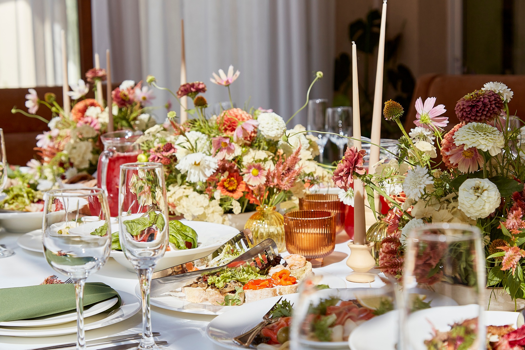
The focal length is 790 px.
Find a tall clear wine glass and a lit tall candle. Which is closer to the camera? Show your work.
Tall clear wine glass: pixel (143, 229), depth ≈ 88.2 cm
Lit tall candle: pixel (356, 142), depth ≈ 114.9 cm
Compare the depths: 88.2 < 114.9
Closer to the camera: tall clear wine glass
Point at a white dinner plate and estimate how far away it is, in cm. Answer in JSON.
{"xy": [221, 309], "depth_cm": 98.7}
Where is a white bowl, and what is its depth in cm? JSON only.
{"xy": [183, 256], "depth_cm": 113.1}
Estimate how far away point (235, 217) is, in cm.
138.4
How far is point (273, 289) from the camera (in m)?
1.002
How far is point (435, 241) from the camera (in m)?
0.668
